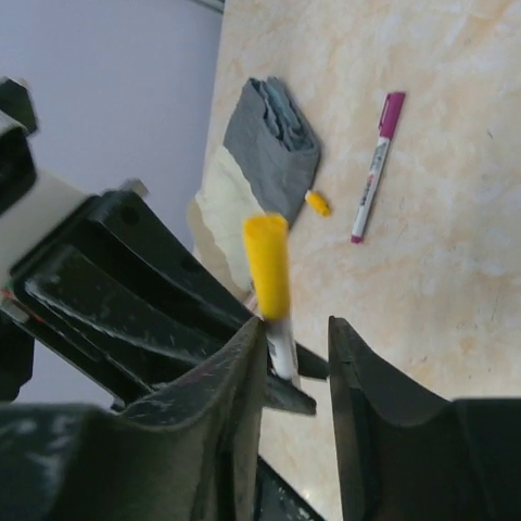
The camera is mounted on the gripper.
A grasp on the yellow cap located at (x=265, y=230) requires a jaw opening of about 1 centimetre.
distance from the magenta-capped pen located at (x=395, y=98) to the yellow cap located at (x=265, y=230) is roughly 31 centimetres
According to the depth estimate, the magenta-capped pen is 37 centimetres from the camera.
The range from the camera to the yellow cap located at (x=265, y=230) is 11 centimetres.
